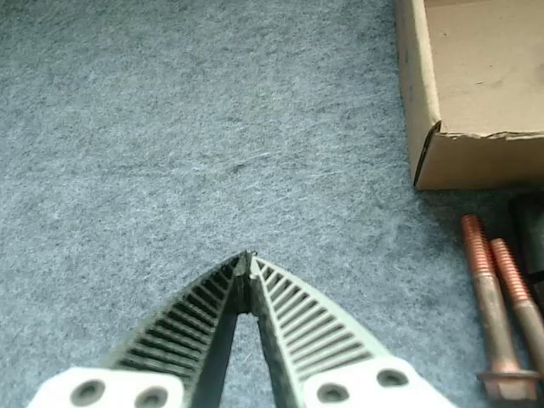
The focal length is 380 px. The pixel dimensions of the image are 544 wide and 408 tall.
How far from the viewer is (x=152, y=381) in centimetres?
7.4

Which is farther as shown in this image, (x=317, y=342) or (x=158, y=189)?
(x=158, y=189)

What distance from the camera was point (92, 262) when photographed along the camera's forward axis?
210mm

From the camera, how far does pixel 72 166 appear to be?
0.803 ft

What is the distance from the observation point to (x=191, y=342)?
3.51 inches

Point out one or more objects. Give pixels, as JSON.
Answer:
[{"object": "box", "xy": [460, 127]}]

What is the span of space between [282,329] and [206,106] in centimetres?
17.9

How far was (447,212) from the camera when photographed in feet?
0.59

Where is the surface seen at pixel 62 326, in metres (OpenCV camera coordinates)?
(-0.107, 0.063, 0.197)

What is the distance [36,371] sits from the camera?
18.9 cm

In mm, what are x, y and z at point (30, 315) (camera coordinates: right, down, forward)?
(-128, 60, 204)

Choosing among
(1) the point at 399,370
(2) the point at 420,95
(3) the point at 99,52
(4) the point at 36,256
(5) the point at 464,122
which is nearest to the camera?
(1) the point at 399,370

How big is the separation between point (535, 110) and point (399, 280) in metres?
0.11

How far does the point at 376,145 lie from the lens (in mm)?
203

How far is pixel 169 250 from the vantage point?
20.3 centimetres

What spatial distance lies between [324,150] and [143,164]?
10.9 cm

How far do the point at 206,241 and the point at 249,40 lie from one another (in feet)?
0.47

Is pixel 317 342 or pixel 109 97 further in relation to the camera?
pixel 109 97
